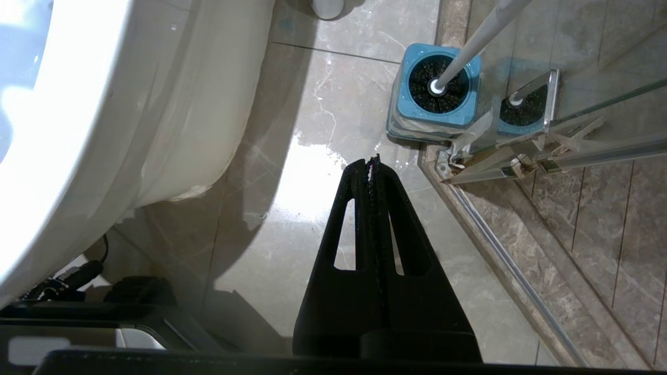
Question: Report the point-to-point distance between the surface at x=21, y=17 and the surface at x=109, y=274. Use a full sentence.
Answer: The Euclidean distance from the surface at x=21, y=17 to the surface at x=109, y=274 measures 429 mm.

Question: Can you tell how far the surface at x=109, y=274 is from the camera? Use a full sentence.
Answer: The surface at x=109, y=274 lies at roughly 614 mm from the camera.

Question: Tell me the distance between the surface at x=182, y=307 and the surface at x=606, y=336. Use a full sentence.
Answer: The estimated distance from the surface at x=606, y=336 to the surface at x=182, y=307 is 711 mm.

